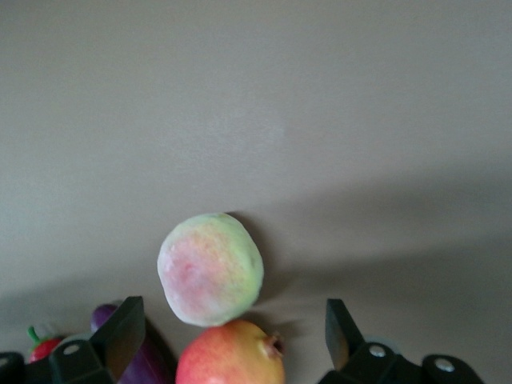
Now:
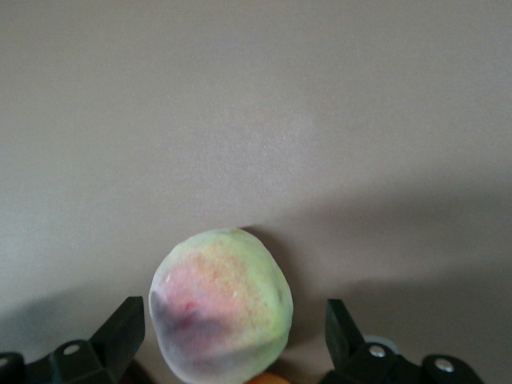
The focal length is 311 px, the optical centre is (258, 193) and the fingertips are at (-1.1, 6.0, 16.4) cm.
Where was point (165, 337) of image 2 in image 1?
[170, 288]
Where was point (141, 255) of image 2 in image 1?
[148, 231]
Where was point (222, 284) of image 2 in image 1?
[211, 252]
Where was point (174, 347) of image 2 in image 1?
[177, 295]
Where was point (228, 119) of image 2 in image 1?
[218, 128]
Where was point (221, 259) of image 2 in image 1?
[211, 235]
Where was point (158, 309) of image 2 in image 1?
[165, 269]
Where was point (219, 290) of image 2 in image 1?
[209, 256]
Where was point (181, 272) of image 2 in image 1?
[182, 244]
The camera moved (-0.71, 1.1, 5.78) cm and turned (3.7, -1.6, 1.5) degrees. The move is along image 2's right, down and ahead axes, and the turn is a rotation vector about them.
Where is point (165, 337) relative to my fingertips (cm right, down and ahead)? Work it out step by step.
Same point in image 1: (170, 288)
Lens distortion: small
With the camera's turn undone = (170, 288) rotated by (-3.7, 1.6, -1.5) degrees = (180, 312)
Disparity in y = 312 - 337 = -25 px
Pixels from centre = 312 - 193 = 119 px
Depth = (focal length * move down - pixels from centre * move ahead) / disparity = (311 * 1.1 - 119 * 5.78) / (-25) = (342.1 - 687.82) / (-25) = -345.72 / (-25) = 13.8 cm
Right of the camera = (x - centre x) * depth / focal length = (165 - 258) * 13.8 / 311 = -4.1 cm
Down from the camera = (y - centre y) * depth / focal length = (337 - 193) * 13.8 / 311 = 6.4 cm
Offset = (right, down, depth) - fingertips = (-4.1, 6.4, 13.8) - (-1.1, 6.0, 16.4) = (-3.0, 0.4, -2.6) cm
Between the fingers? maybe
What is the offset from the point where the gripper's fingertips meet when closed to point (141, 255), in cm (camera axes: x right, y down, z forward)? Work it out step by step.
Same point in image 1: (148, 231)
Lens distortion: small
With the camera's turn undone = (148, 231) rotated by (-3.7, 1.6, -1.5) degrees = (158, 254)
Disparity in x = 158 - 141 = 17 px
Pixels from centre = 158 - 258 = -100 px
Depth = (focal length * move right - pixels from centre * move ahead) / disparity = (311 * (-0.71) - (-100) * 5.78) / 17 = (-220.81 - (-578)) / 17 = 357.19 / 17 = 21.0 cm
Right of the camera = (x - centre x) * depth / focal length = (141 - 258) * 21.0 / 311 = -7.9 cm
Down from the camera = (y - centre y) * depth / focal length = (255 - 193) * 21.0 / 311 = 4.2 cm
Offset = (right, down, depth) - fingertips = (-7.9, 4.2, 21.0) - (-1.1, 6.0, 16.4) = (-6.8, -1.8, 4.6) cm
Between the fingers? no
